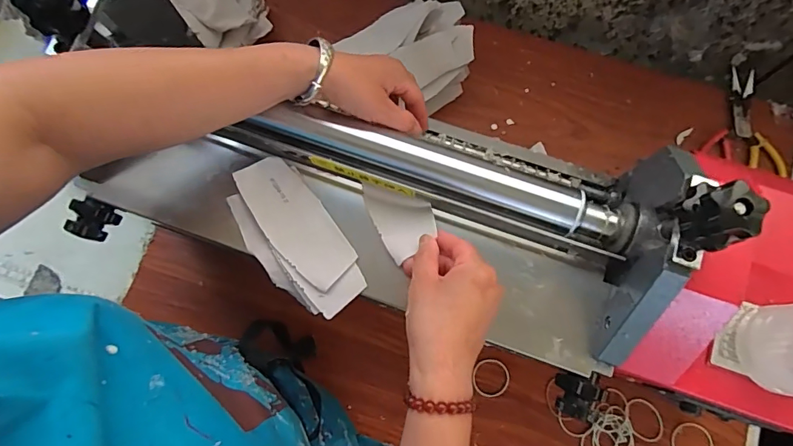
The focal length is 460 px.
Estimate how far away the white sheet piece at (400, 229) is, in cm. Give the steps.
Edges: (363, 183), (403, 264)
Actual size ≈ 8.4 cm
Size in the image = √((403 - 363)² + (264 - 183)²) = 90 px
Distance from the camera = focal length × actual size / size in the image = 460 × 8.4 / 90 = 42.9 cm
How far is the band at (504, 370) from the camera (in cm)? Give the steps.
Edges: (491, 358), (491, 398)
Actual size ≈ 5.1 cm
Size in the image = 398 - 358 = 40 px
Distance from the camera = focal length × actual size / size in the image = 460 × 5.1 / 40 = 58.6 cm
